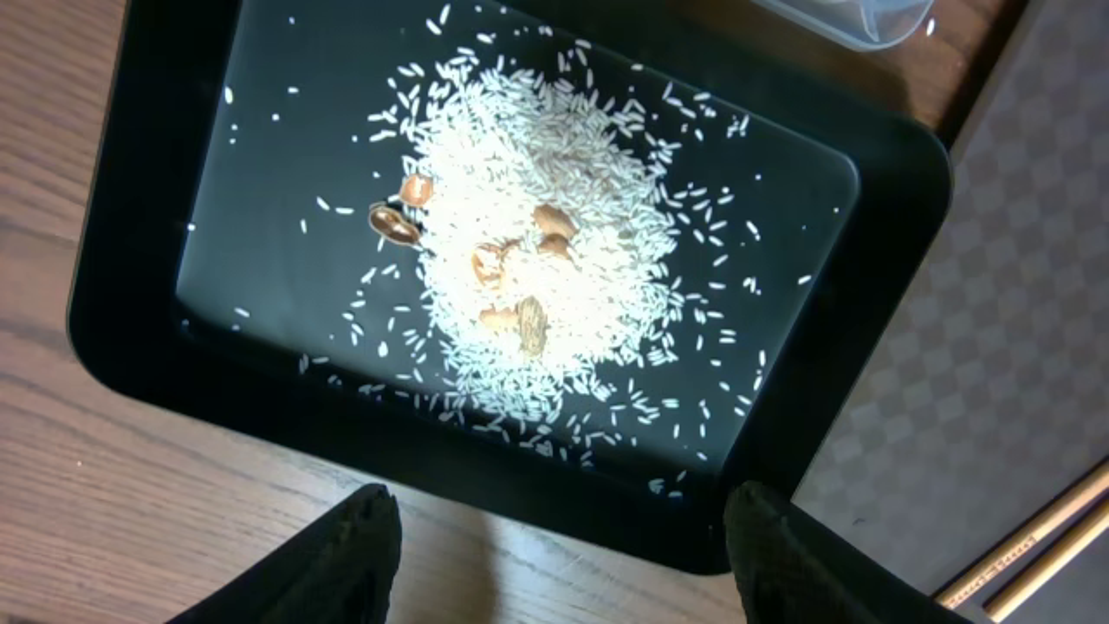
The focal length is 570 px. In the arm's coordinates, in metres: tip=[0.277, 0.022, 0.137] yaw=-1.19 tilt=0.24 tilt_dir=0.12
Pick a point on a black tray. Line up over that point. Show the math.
Black tray: at (853, 215)
Spot straight below the gripper: (536, 320)
Offset right in the image ≈ 0.130 m
Offset up in the image ≈ 0.043 m
Image right, in the arm's axes = (cos(yaw), sin(yaw)) = (cos(-1.19), sin(-1.19)) = (0.372, -0.928)
Image up, in the arm's axes = (-sin(yaw), cos(yaw)) = (0.928, 0.372)
Move = offset right * image right + offset up * image up = 0.130 * (0.372, -0.928) + 0.043 * (0.928, 0.372) = (0.088, -0.105) m
Target = tip + move = (0.277, 0.022) + (0.088, -0.105) = (0.365, -0.083) m
Length of the move = sqrt(0.088^2 + (-0.105)^2) = 0.137 m
Lined up already (within 0.02 m)? 0.137 >= 0.02, so no
